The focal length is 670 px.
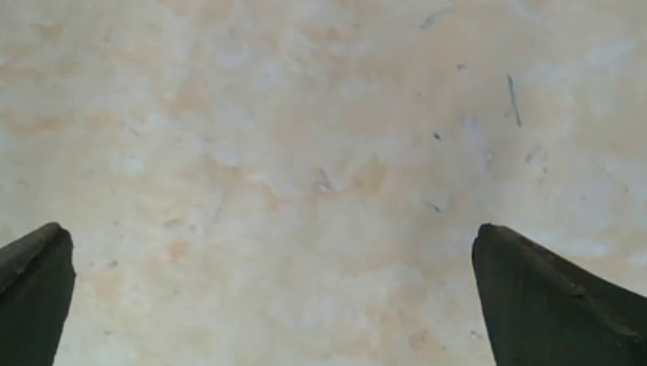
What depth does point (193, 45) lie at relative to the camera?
363mm

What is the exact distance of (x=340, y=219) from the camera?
0.338m

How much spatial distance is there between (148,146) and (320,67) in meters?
0.107

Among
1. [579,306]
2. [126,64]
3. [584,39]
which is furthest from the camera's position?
[126,64]

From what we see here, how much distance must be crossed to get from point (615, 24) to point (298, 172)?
0.540 feet

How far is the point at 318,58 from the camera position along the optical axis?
0.343 meters

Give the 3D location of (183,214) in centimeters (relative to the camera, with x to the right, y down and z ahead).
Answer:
(-7.6, 1.7, 36.2)

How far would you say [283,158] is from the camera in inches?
13.67

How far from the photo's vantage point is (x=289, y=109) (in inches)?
13.67

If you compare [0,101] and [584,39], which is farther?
[0,101]

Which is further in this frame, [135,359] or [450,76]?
[135,359]

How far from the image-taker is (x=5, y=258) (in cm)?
11.7

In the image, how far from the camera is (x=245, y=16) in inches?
13.99

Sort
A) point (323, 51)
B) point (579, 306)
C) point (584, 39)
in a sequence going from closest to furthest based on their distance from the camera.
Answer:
point (579, 306)
point (584, 39)
point (323, 51)

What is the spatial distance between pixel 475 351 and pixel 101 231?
21.0 cm

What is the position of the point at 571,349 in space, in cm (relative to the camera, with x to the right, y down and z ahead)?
(3.7, 2.5, 10.4)

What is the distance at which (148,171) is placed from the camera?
1.212 feet

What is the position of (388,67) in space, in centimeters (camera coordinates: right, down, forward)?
(3.2, -5.8, 33.3)

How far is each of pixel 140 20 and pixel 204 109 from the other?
66mm

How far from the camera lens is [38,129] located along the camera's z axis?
1.281 feet

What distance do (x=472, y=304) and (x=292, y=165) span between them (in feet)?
0.364

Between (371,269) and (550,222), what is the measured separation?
86mm

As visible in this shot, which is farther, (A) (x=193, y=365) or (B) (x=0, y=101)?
(B) (x=0, y=101)
